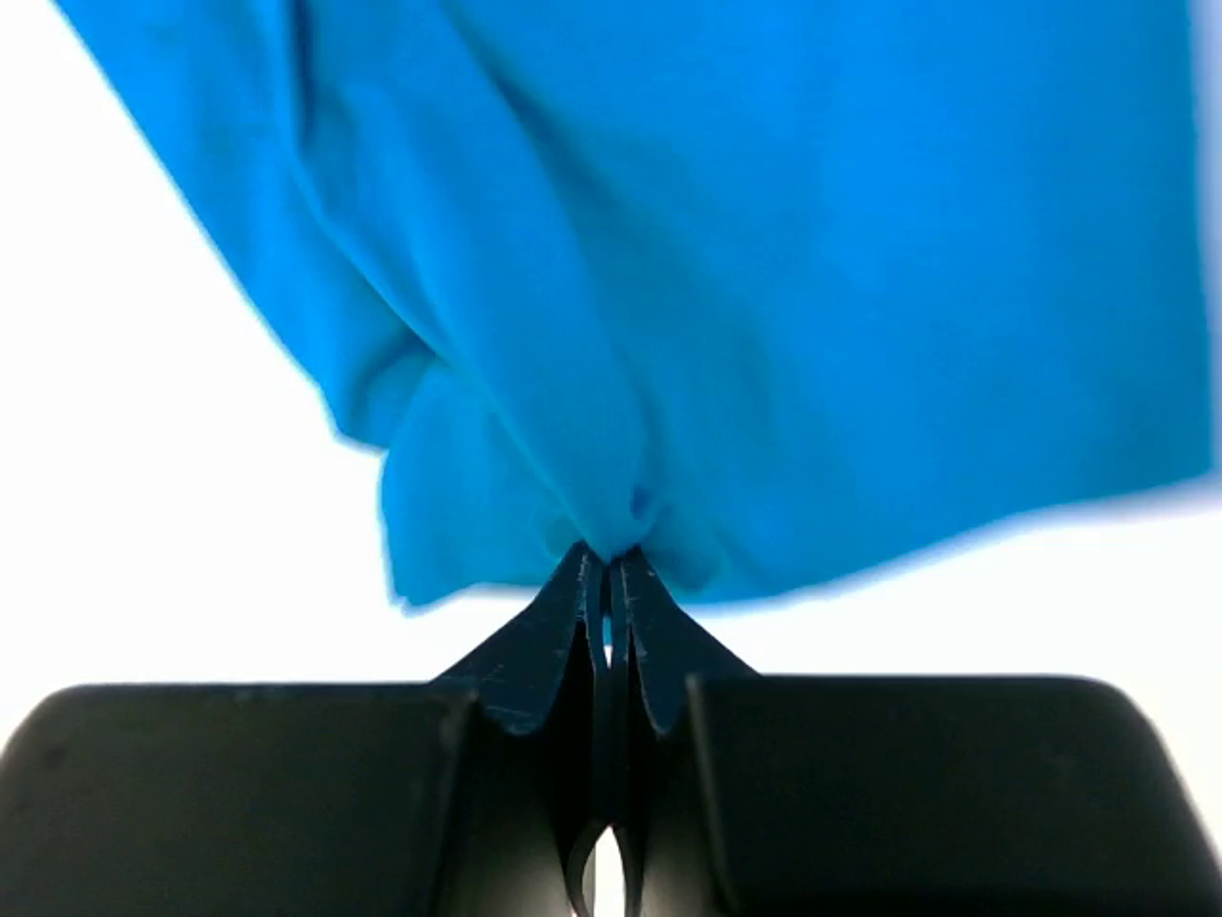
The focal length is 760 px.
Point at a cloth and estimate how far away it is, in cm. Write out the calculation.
Location: (778, 295)
Endpoints: (252, 302), (1201, 302)
Size in pixels = 1201 - 252 = 949 px
Physical size ≈ 26.9 cm
Depth = focal length · physical size / size in pixels = 760 · 26.9 / 949 = 21.5 cm
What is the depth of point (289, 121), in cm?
18.9
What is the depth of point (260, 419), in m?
0.235
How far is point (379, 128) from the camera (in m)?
0.188
